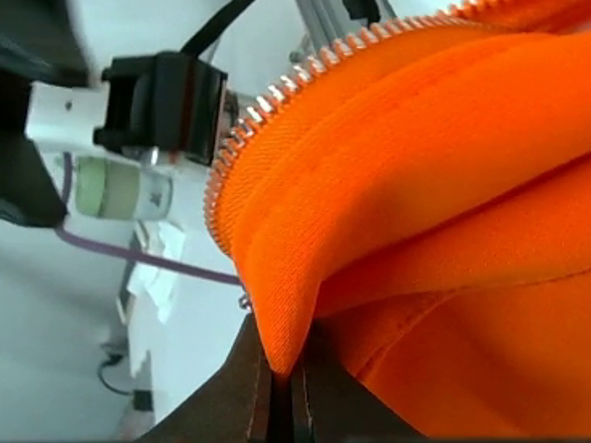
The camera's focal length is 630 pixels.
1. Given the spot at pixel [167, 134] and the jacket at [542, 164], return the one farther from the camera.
the spot at pixel [167, 134]
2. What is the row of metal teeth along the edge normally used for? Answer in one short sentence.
It is normally used to fasten two edges of fabric together and open them again.
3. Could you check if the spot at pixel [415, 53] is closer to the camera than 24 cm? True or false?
true
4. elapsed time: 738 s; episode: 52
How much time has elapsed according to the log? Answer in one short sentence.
The elapsed time is 738 seconds.
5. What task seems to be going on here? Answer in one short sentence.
The gripper seems to be holding or handling a piece of cloth.
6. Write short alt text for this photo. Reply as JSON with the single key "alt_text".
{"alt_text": "Close-up of bright orange fabric with a metal zipper edge, bunched up at the tips of a dark gripper, with blurred equipment behind it."}
